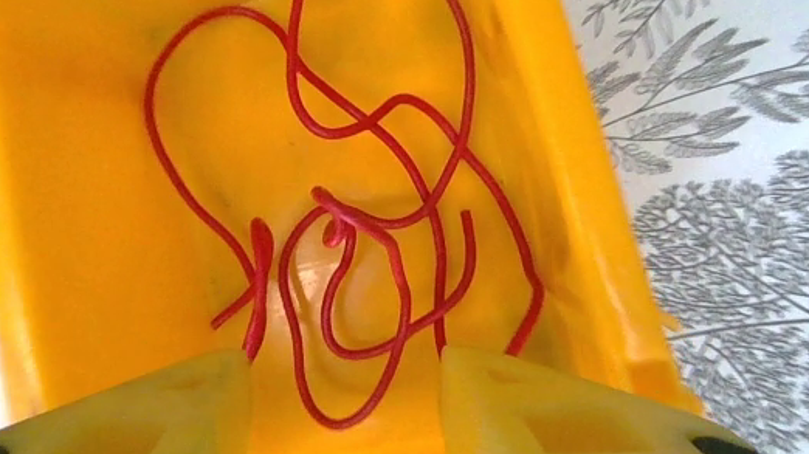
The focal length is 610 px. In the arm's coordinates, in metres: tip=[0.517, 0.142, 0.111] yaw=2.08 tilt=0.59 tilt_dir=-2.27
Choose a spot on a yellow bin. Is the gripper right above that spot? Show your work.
Yellow bin: at (41, 160)
Where the gripper would land: (410, 297)
Error right in the picture ≈ -0.072 m
Error up in the picture ≈ 0.038 m
Picture right, in the arm's axes = (cos(yaw), sin(yaw)) = (cos(2.08), sin(2.08)) = (-0.487, 0.873)
Picture up, in the arm's axes = (-sin(yaw), cos(yaw)) = (-0.873, -0.487)
Move = error right * picture right + error up * picture up = -0.072 * (-0.487, 0.873) + 0.038 * (-0.873, -0.487) = (0.002, -0.081) m
Target = tip + move = (0.517, 0.142) + (0.002, -0.081) = (0.519, 0.061) m
Distance to move = sqrt(0.002^2 + (-0.081)^2) = 0.081 m
Lined up (within 0.02 m)? 0.081 >= 0.02, so no
